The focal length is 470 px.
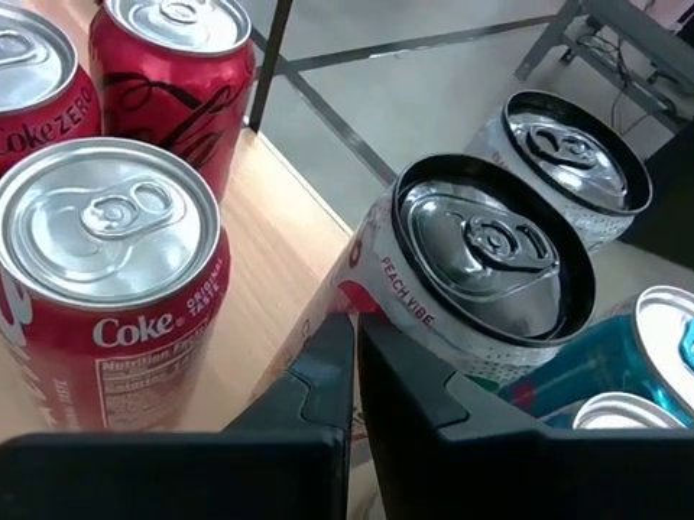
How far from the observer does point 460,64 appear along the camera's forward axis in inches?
98.04

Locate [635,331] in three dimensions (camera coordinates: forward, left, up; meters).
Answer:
(0.150, -0.088, -0.022)

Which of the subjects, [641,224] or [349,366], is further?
[641,224]

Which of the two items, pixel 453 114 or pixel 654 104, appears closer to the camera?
pixel 453 114

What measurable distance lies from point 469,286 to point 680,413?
0.09 m

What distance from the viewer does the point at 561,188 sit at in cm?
13.7

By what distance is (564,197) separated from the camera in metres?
0.14

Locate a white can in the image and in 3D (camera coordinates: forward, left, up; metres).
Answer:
(474, 267), at (0.106, -0.028, -0.002)

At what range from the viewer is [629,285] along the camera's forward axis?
6.291 ft

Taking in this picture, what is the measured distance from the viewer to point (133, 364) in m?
0.12

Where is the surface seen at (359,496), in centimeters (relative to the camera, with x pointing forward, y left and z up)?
(22.0, -0.5, -11.0)

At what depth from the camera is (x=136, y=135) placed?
0.18 meters

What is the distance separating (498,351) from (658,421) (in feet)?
0.21

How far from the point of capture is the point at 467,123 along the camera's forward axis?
7.172 ft

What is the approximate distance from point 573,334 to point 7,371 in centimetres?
26.1

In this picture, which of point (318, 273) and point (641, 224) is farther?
point (641, 224)

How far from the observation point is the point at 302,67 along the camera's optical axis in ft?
6.48

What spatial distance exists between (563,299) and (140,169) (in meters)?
0.11
